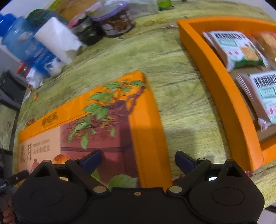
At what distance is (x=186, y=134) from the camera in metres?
0.158

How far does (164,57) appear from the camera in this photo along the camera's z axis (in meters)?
0.212

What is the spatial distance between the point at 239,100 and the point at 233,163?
0.222 ft

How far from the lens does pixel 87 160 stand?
0.101m

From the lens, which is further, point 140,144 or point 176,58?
point 176,58

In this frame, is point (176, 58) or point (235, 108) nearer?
point (235, 108)

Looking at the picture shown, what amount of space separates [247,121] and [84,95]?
0.216 metres

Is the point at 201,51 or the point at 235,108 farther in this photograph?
the point at 201,51

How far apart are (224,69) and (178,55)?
0.362 feet

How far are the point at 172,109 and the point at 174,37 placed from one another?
16.8 centimetres

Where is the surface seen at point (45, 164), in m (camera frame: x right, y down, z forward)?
(-0.065, 0.031, 0.069)

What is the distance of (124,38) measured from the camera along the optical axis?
0.900 feet

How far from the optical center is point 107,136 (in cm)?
15.1

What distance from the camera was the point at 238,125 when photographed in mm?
97

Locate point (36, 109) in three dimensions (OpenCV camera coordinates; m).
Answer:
(-0.325, -0.036, 0.318)

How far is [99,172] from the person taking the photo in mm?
128

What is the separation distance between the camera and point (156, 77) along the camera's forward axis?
20.3 cm

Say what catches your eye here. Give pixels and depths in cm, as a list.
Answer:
- orange tray (217,82): 12.3 cm
